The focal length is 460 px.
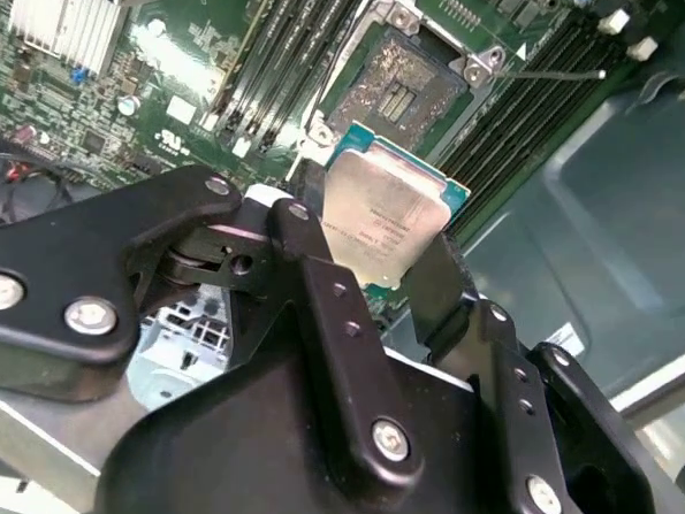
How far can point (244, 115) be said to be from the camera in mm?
243

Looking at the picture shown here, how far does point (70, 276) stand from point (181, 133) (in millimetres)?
210

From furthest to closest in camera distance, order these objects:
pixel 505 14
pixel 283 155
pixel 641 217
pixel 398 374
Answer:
pixel 283 155 → pixel 505 14 → pixel 641 217 → pixel 398 374

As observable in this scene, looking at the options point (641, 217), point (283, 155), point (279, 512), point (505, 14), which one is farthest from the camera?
point (283, 155)

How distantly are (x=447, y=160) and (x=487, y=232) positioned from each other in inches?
2.10

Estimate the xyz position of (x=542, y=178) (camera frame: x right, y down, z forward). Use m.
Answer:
(0.113, -0.044, 0.257)

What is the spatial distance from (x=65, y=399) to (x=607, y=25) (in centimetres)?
24.5

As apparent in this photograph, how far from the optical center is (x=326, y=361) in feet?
0.231

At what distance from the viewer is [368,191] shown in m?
0.142

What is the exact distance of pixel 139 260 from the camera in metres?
0.082

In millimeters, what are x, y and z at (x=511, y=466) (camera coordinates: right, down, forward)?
(26, 32, 70)

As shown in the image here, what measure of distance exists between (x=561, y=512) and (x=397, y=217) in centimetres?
9.5

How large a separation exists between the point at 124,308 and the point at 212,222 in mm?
37

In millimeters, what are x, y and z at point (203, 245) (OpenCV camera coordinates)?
(-31, -3, 100)

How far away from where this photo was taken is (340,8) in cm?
21.6

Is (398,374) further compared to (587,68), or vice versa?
(587,68)

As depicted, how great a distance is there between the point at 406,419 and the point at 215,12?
0.221 meters

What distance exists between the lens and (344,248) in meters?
0.153

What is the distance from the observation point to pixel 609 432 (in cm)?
9.3

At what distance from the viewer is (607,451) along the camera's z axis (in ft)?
0.298

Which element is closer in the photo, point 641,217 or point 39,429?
point 39,429

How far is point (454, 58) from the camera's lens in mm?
228

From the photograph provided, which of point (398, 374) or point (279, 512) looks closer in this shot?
point (279, 512)
